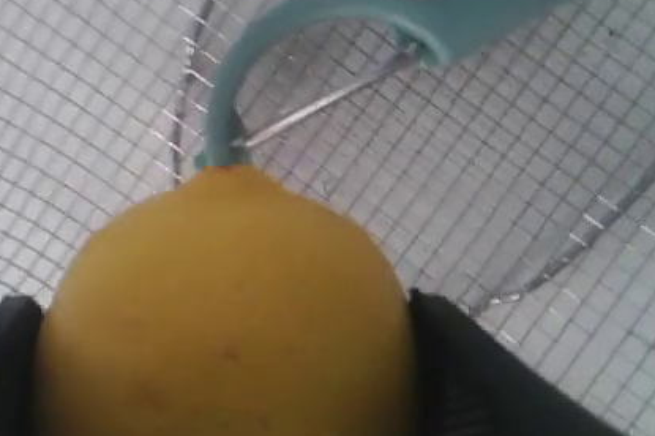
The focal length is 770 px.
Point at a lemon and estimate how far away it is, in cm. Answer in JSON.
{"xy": [228, 329], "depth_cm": 8.8}
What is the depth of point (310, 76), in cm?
20.5
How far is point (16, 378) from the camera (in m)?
0.101
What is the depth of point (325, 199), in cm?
20.9
